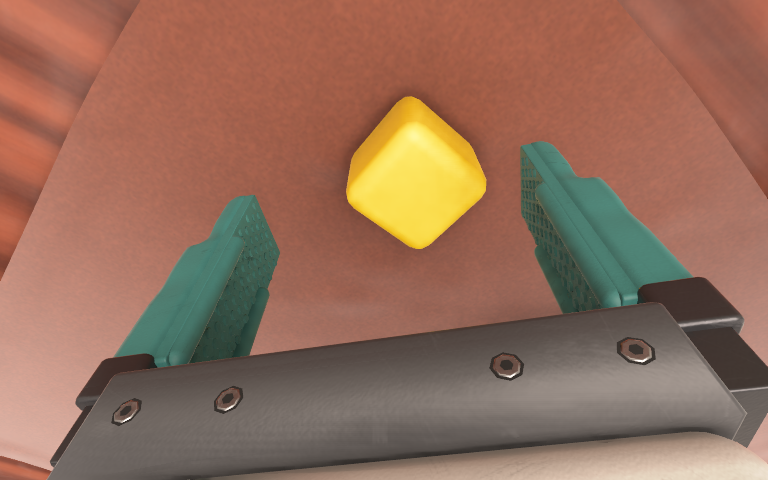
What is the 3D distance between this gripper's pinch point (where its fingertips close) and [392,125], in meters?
0.046

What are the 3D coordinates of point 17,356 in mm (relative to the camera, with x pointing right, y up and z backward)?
(-288, -92, -322)

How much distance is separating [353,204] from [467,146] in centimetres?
6.4

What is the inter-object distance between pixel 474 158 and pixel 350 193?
0.061 metres

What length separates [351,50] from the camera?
0.634 ft

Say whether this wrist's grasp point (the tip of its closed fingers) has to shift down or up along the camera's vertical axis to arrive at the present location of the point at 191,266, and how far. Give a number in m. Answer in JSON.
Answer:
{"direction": "down", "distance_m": 0.021}

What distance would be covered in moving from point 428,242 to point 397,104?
2.65 inches

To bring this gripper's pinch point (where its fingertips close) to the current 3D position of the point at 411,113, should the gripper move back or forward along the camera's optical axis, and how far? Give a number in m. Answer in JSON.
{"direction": "forward", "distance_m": 0.024}

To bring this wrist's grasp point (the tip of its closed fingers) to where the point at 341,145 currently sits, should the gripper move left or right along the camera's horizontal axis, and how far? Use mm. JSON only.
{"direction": "left", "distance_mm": 25}

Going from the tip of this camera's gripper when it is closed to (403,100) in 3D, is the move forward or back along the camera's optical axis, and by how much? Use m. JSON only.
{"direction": "forward", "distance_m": 0.041}

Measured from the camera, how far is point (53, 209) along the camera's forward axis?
0.243 m

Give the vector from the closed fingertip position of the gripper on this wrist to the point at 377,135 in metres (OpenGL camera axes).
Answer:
(-0.005, 0.036, -0.040)

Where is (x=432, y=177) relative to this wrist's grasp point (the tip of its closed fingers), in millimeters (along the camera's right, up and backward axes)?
(19, 13, -22)

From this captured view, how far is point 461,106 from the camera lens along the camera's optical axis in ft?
0.682

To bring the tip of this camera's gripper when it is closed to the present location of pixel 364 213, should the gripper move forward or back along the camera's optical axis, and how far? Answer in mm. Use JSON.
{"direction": "forward", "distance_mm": 35}

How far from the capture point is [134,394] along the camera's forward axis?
0.070 meters

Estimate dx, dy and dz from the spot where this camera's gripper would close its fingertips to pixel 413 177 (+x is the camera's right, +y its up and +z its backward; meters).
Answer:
(0.010, 0.013, -0.022)

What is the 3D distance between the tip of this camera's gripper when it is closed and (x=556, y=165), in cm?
5.9

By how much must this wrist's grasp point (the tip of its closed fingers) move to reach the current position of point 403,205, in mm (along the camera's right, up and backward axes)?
(7, 2, -30)

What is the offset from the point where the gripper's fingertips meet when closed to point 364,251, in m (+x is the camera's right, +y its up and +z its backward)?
(-0.015, -0.021, -0.108)
